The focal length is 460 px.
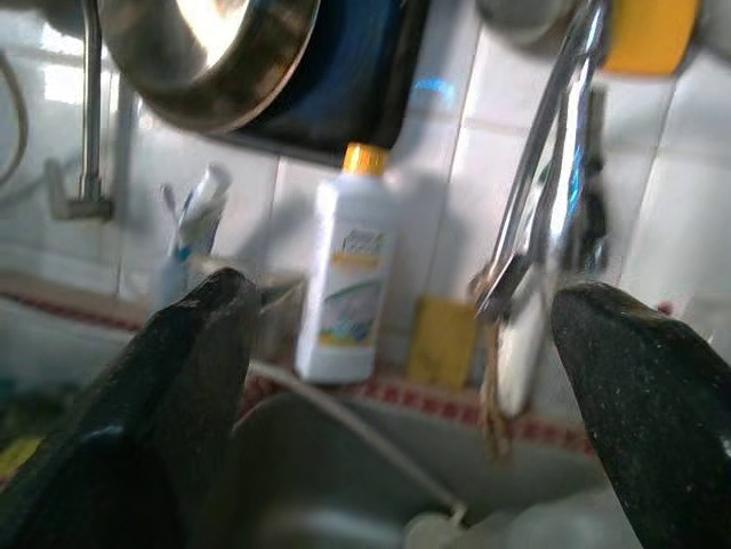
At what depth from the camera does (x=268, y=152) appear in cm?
51.5

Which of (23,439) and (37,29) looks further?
(37,29)

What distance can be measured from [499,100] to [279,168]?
24.8cm

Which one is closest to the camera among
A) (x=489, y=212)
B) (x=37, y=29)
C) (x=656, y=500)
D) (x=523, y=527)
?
(x=656, y=500)

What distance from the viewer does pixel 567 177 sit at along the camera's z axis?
0.939 feet

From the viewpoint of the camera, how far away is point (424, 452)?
447 mm

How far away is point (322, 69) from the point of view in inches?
17.30

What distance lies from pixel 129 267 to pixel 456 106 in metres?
0.44

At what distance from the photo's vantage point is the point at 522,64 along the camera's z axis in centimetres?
46.2

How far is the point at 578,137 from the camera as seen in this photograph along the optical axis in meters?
0.28

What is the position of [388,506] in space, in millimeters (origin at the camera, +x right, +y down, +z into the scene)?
(23, 239, 459)

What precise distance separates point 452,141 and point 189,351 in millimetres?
457

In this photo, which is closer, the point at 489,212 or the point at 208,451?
the point at 208,451

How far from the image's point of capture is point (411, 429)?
0.45m

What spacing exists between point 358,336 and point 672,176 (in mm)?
347

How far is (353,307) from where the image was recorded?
436mm

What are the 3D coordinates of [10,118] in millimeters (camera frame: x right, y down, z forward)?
(-443, -185, 571)

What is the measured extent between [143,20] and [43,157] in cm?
24.4

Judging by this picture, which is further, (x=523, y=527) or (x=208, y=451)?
(x=523, y=527)

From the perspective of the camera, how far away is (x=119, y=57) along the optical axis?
18.58 inches

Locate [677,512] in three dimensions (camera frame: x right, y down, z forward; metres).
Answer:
(0.044, 0.034, 0.064)

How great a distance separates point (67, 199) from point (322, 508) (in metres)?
0.43

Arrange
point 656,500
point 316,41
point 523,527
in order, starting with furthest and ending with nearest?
point 316,41
point 523,527
point 656,500
